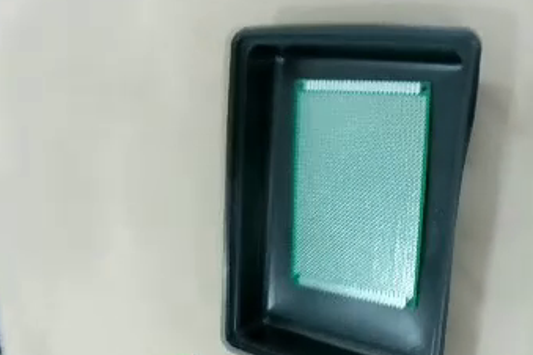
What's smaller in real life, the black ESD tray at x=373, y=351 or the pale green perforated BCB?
the pale green perforated BCB

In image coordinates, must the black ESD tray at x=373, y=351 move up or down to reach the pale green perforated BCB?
up

